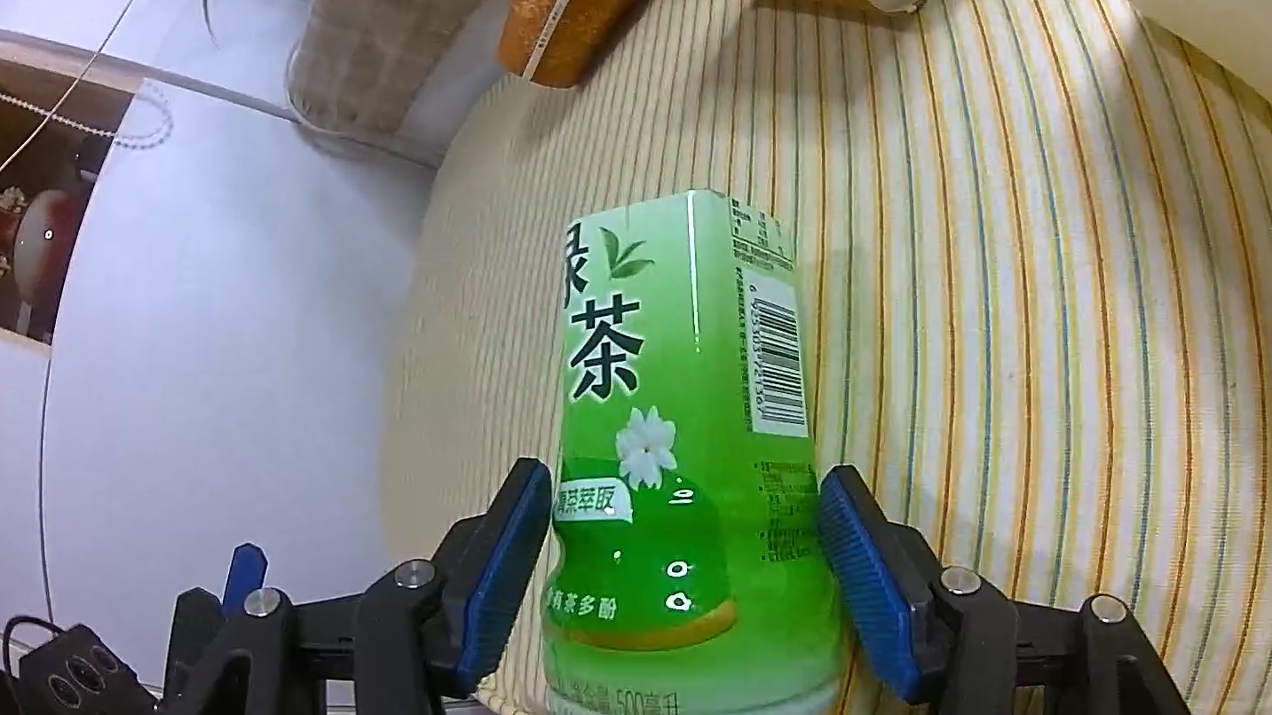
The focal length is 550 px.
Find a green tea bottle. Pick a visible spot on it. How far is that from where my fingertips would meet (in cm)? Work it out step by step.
Where the fingertips would meet: at (681, 473), depth ~ 12.9 cm
Green tea bottle: at (683, 445), depth ~ 9.6 cm
Forward = object depth - fingertip depth = 9.6 - 12.9 = -3.3 cm
Right of the fingertips ~ 0.0 cm
Down from the fingertips ~ -1.5 cm
Straight-line distance = sqrt(forward**2 + right**2 + down**2) = sqrt((-3.3)**2 + 0.0**2 + (-1.5)**2) = 3.6 cm
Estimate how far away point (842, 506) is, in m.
0.095
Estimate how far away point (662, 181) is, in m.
0.204
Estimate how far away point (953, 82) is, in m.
0.121
